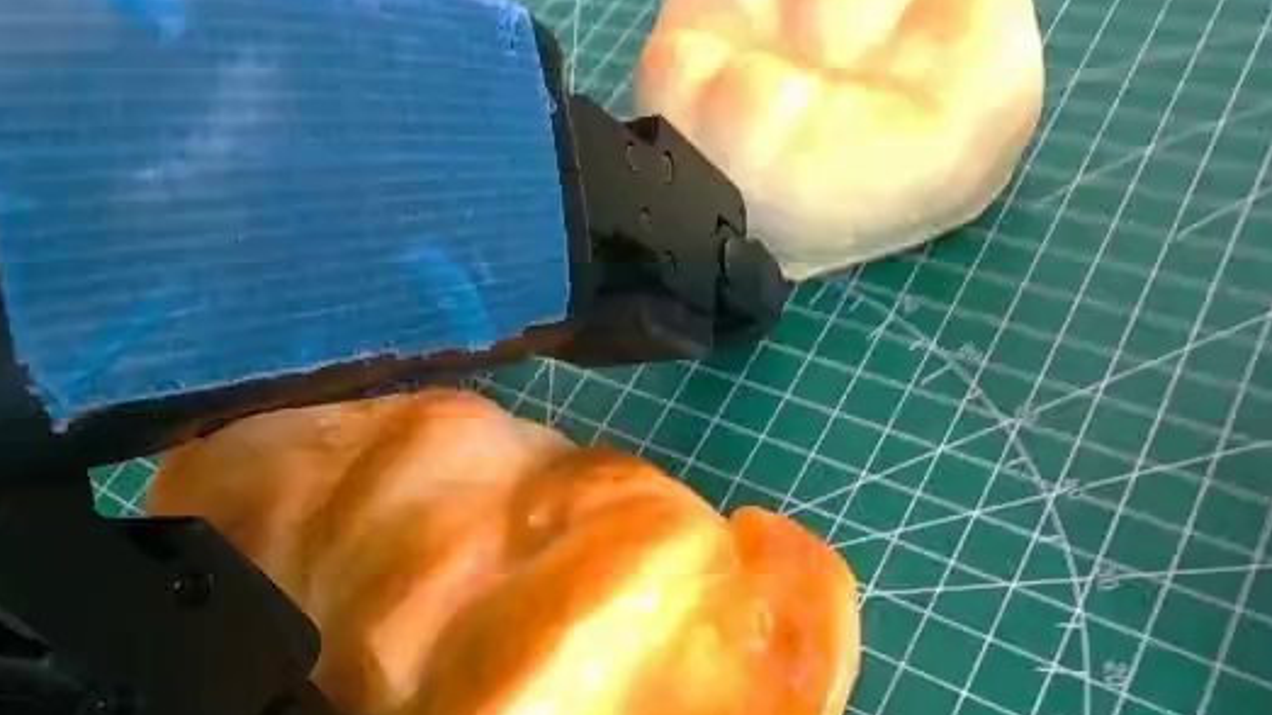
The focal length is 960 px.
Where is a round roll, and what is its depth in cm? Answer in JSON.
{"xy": [842, 83], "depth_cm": 15.8}
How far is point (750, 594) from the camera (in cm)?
12.9
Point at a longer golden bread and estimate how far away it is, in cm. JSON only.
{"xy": [528, 691], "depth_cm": 11.9}
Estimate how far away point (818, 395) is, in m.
0.174
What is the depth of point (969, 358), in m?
0.170
